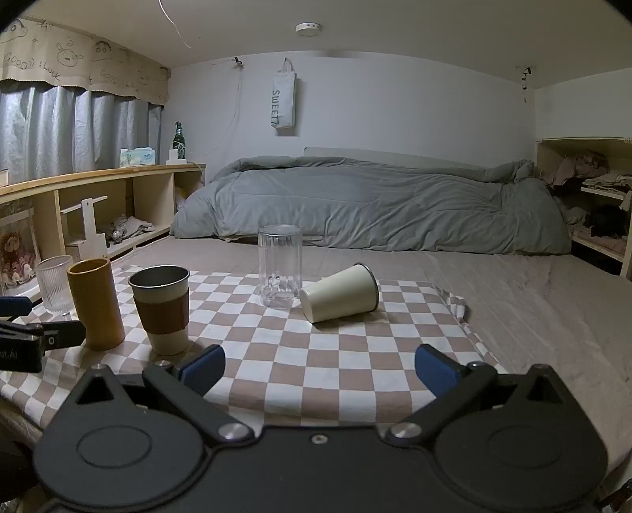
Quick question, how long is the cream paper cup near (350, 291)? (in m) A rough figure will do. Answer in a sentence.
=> The physical length of the cream paper cup near (350, 291) comes to roughly 0.12 meters.
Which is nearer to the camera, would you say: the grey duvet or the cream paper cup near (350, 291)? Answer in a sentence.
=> In the comparison between the grey duvet and the cream paper cup near (350, 291), the closer to the camera is the cream paper cup.
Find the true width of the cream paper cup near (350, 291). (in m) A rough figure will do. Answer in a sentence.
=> A gripper closing on the cream paper cup near (350, 291) needs an opening of about 0.07 meters.
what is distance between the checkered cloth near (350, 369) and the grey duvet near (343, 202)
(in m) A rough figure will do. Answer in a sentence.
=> The vector from the checkered cloth near (350, 369) to the grey duvet near (343, 202) has a length of 0.94 meters.
